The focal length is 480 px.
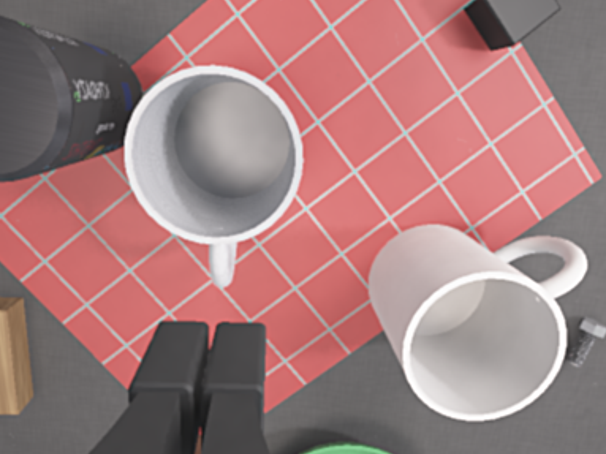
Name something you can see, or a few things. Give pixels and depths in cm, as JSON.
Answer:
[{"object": "block", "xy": [511, 7], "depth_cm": 27.4}, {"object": "bolt", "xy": [586, 339], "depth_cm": 35.6}, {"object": "can", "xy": [15, 97], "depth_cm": 18.6}, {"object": "mug", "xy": [214, 158], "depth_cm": 31.3}]

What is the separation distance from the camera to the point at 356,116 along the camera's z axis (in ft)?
1.035

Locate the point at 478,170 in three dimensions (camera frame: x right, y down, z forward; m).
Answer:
(0.118, -0.038, 0.329)

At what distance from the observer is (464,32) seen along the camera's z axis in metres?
0.307

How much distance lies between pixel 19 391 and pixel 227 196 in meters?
0.201

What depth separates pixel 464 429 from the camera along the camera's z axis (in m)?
0.383

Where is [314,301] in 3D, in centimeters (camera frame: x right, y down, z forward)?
(0.8, 5.3, 34.6)

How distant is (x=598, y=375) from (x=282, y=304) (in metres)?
0.250

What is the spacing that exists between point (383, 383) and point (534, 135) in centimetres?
20.6

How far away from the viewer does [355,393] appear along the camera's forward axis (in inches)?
14.53

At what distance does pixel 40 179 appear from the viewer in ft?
1.027

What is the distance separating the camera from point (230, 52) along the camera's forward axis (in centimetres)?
30.1

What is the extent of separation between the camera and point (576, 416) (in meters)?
0.385

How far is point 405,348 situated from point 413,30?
19.3 centimetres

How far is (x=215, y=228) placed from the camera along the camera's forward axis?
241 mm
